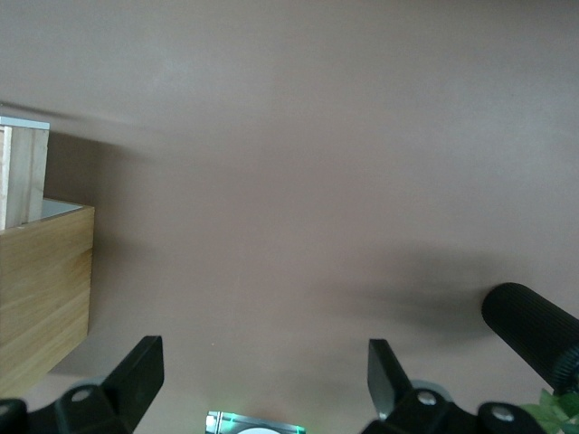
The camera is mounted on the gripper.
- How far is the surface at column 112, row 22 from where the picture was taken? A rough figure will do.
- Looking through the camera, the surface at column 112, row 22 is about 54 centimeters away.
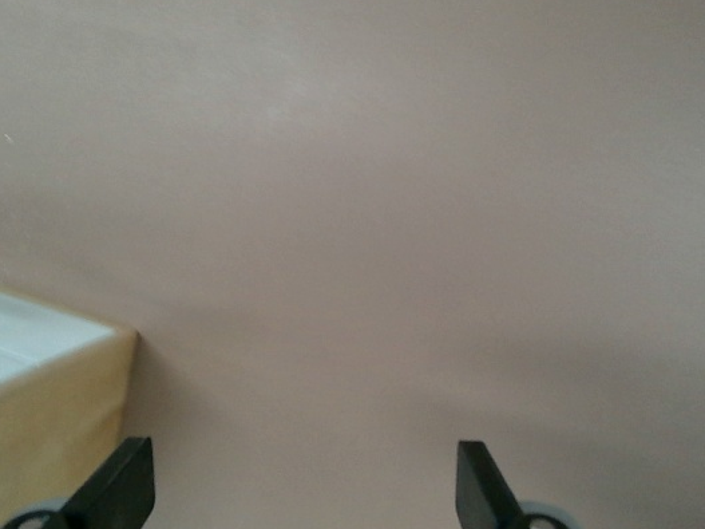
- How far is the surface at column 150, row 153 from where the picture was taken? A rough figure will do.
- Looking through the camera, the surface at column 150, row 153 is about 46 centimeters away.
